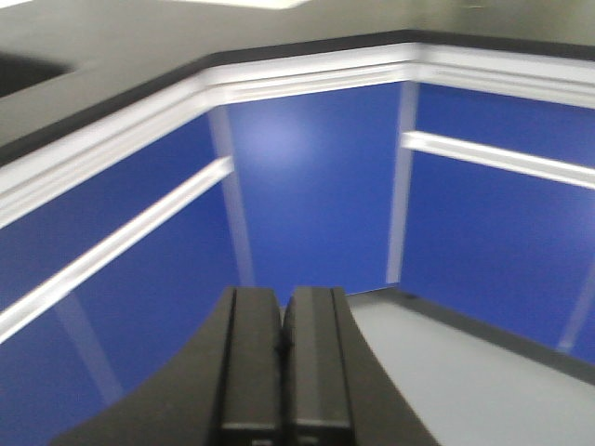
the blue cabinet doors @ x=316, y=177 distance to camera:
95.9 cm
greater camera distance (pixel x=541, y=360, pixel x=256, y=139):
pixel x=541, y=360
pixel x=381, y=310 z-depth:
137.1 cm
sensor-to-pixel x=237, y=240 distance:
107.3 cm
